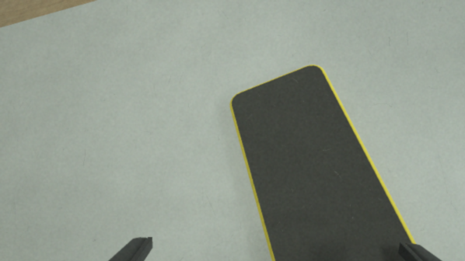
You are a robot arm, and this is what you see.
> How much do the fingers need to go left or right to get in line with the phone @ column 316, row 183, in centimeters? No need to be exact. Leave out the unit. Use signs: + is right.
+3
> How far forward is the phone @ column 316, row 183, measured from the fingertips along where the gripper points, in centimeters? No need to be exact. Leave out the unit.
4
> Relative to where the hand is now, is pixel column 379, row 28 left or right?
right
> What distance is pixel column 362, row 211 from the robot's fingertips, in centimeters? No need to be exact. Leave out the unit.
5
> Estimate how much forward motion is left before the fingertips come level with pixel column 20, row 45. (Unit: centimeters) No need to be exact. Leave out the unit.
22
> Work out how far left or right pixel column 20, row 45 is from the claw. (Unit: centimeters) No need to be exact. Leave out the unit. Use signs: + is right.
-28
